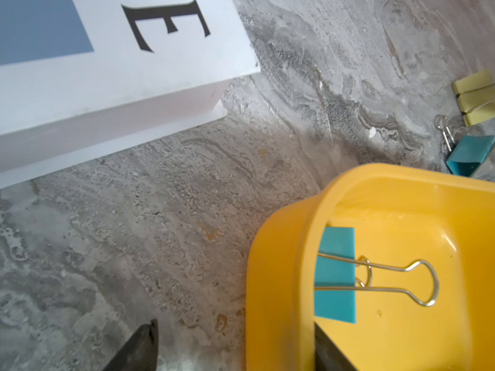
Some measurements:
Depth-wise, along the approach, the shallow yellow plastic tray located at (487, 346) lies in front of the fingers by 0.06 m.
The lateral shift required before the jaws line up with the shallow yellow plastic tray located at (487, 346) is 0.21 m right.
